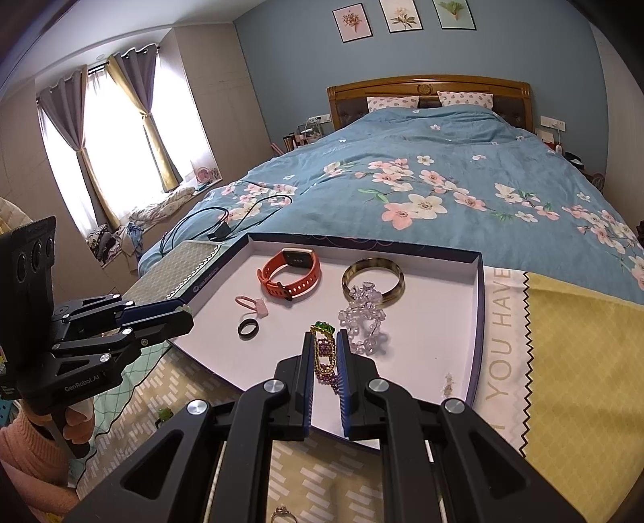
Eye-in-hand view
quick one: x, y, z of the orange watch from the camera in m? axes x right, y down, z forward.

-0.021, -0.023, 0.279

